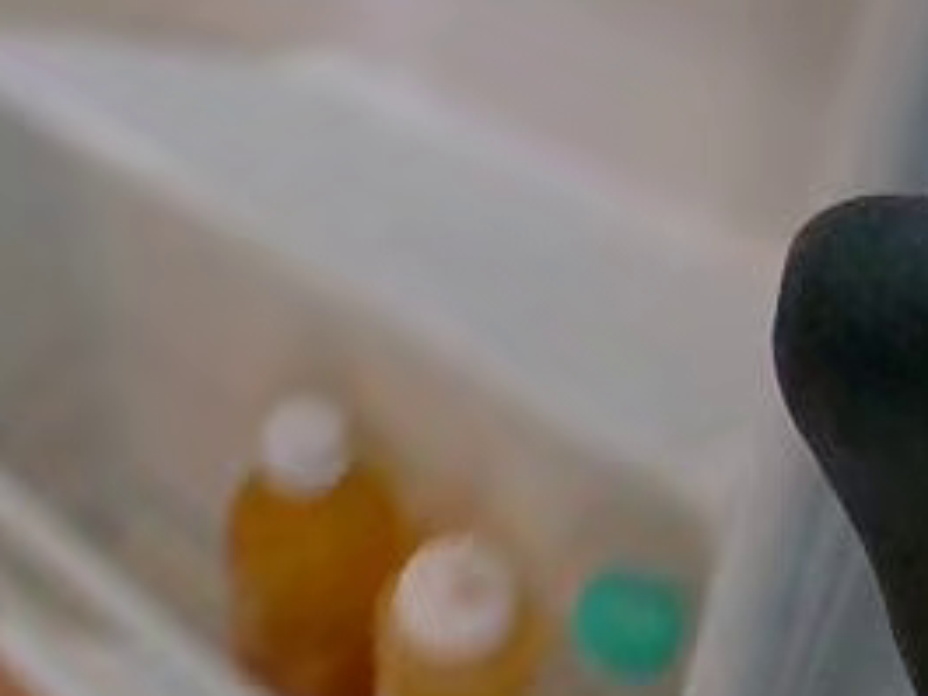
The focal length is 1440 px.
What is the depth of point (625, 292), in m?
0.34
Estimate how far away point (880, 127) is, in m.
0.22
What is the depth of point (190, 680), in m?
0.54
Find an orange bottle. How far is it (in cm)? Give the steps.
Pixel: (313, 533)
Endpoints: (228, 559), (384, 586)
Apparent span = √((384 − 228)² + (586 − 559)²) = 158 px
Real span ≈ 5.8 cm
Depth = focal length × real span / apparent span = 1440 × 5.8 / 158 = 52.9 cm
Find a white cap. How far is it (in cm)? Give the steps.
Pixel: (453, 603)
Endpoints: (456, 536), (456, 659)
Apparent span = 659 − 536 = 123 px
Real span ≈ 3.9 cm
Depth = focal length × real span / apparent span = 1440 × 3.9 / 123 = 45.7 cm
